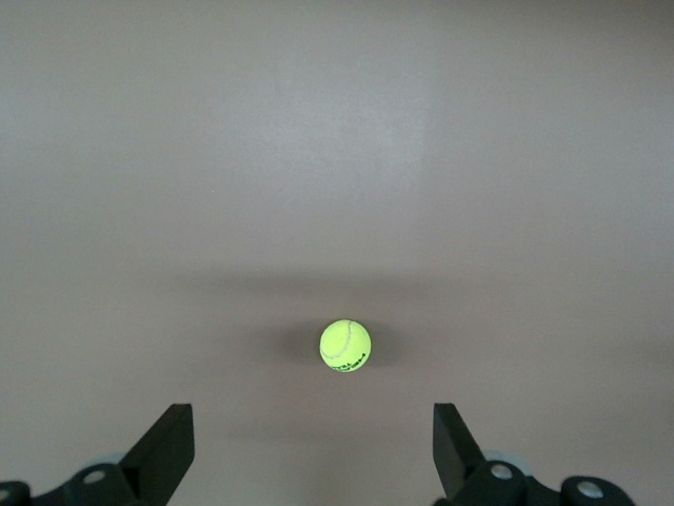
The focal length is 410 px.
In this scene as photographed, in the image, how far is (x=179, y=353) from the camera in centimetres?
57.9

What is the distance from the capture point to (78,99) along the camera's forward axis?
0.521 metres

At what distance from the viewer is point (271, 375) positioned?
58.4cm

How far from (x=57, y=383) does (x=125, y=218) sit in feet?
0.866

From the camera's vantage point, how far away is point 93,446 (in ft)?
1.965

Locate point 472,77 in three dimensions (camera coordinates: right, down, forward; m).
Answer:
(0.169, -0.231, 0.520)

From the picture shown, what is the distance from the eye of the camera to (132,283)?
0.561 meters

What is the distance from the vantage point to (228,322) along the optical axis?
573 mm

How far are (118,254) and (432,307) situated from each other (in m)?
0.438

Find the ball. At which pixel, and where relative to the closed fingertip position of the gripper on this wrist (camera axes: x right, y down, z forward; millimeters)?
(345, 345), offset (18, 54, 377)

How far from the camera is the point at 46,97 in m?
0.520

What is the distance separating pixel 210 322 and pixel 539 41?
22.50 inches

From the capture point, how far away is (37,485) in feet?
2.005

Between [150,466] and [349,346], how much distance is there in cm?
43.3

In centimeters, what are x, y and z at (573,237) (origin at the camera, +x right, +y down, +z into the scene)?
(32.0, -2.7, 55.7)
